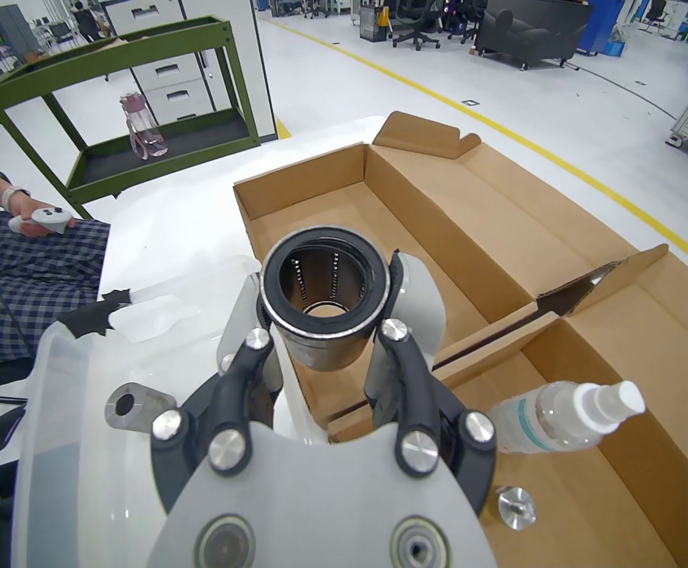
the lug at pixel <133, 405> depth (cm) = 22.4
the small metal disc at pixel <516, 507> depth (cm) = 15.1
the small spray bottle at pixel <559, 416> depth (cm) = 13.4
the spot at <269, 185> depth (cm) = 38.1
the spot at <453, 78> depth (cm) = 247.0
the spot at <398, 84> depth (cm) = 242.1
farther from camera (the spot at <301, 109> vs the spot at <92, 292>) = spot at <301, 109>
